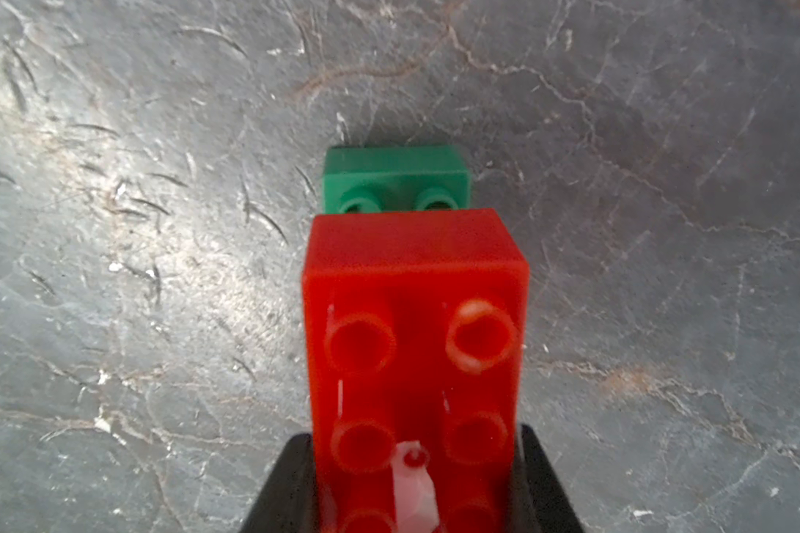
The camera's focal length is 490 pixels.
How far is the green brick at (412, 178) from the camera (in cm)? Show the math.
Physical span ≈ 3.2 cm
Edge pixels: (322, 180), (469, 178)
Apparent span = √((469 - 322)² + (180 - 178)²) = 147 px
Depth = focal length × physical span / apparent span = 490 × 3.2 / 147 = 10.7 cm
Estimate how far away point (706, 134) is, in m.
0.126
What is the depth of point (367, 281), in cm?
7.0
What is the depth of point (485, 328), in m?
0.073
